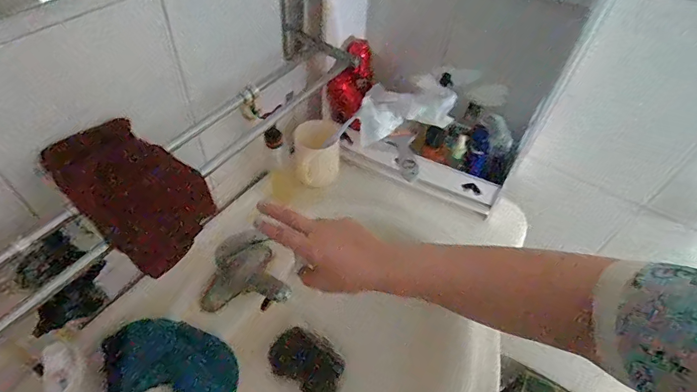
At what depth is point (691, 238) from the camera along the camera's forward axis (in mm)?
651

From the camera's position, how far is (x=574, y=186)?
715 mm

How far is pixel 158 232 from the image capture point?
38.4cm

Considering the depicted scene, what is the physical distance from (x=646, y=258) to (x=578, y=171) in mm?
202

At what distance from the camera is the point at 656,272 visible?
12.13 inches

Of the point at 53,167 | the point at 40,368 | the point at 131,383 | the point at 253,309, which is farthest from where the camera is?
the point at 253,309

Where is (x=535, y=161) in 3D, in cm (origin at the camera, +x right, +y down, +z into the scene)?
(34.1, -6.4, 72.3)

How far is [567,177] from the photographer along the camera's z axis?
71.1 cm

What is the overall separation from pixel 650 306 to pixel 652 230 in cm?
48.9

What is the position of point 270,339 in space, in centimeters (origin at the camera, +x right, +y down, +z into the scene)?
(-11.8, 21.6, 59.8)

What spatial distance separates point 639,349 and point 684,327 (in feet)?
0.115

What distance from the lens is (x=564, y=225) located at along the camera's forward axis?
776mm

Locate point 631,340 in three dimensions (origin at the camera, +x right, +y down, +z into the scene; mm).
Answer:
(211, 108, 298)

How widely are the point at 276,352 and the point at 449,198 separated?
376mm

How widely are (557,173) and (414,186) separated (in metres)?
0.261

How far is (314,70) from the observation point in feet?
2.073

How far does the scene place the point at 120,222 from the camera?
0.372m

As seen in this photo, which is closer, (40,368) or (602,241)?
(40,368)

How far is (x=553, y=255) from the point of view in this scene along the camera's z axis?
374 millimetres

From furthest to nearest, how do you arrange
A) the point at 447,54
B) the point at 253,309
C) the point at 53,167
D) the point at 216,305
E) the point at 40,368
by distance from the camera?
the point at 447,54 → the point at 253,309 → the point at 216,305 → the point at 40,368 → the point at 53,167

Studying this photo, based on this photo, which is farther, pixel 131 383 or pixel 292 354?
pixel 292 354

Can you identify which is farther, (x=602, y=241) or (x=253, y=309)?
(x=602, y=241)

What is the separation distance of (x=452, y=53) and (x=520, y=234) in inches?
13.41
